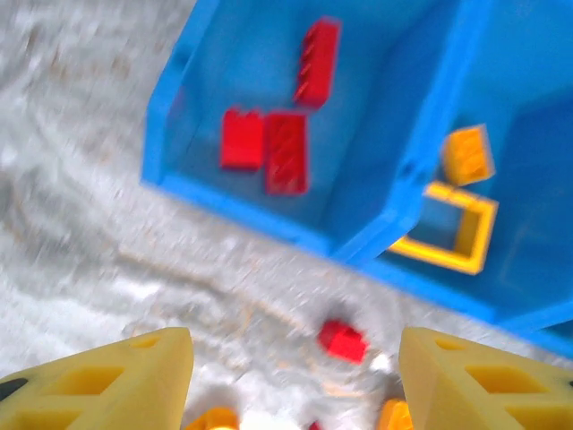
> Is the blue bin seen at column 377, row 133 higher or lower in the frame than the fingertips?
higher
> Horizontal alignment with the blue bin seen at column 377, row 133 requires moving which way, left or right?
right
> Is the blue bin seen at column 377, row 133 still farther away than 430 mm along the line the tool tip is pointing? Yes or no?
no
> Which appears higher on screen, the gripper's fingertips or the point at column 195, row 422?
the gripper's fingertips
